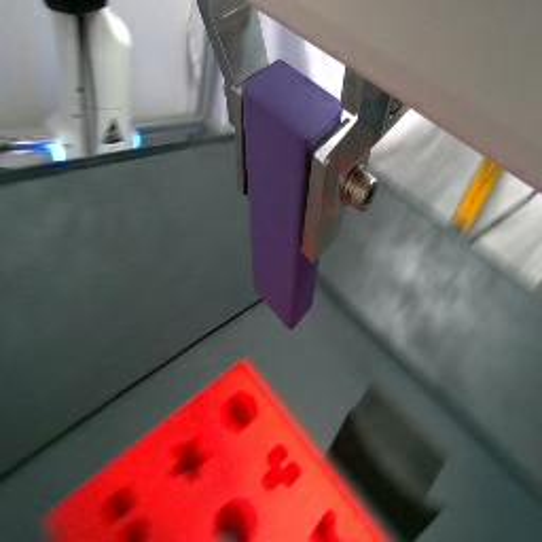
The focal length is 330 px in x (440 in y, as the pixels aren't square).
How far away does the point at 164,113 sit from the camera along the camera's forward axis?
101.1 centimetres

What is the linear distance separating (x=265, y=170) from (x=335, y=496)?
313 mm

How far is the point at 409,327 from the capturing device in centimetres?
58.8

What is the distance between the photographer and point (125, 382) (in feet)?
1.343

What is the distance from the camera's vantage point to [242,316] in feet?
1.802

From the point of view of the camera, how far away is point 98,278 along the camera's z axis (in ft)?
1.286

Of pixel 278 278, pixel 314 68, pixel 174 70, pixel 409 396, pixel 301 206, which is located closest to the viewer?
pixel 301 206

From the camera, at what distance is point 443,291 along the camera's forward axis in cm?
58.8

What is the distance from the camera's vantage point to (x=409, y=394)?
1.778ft

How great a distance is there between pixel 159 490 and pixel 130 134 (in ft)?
1.529

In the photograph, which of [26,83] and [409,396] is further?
[26,83]

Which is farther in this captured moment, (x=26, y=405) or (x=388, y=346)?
(x=388, y=346)

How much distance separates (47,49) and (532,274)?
1.020m

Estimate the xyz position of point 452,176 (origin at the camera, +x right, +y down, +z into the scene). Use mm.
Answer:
(387, -149, 679)

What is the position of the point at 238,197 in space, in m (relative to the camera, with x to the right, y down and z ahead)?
(-0.044, -0.094, 0.551)

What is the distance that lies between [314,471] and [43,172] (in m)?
0.385

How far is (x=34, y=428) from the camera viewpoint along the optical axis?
13.46 inches

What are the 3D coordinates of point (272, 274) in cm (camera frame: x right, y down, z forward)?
(0.4, 0.0, 16.6)

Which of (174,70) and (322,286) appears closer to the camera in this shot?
(322,286)

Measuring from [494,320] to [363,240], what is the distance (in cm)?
24.3

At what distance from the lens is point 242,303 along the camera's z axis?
54.7cm

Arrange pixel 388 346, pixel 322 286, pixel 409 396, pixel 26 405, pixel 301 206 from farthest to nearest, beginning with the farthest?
pixel 322 286, pixel 388 346, pixel 409 396, pixel 26 405, pixel 301 206

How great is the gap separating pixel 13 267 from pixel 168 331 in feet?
0.600
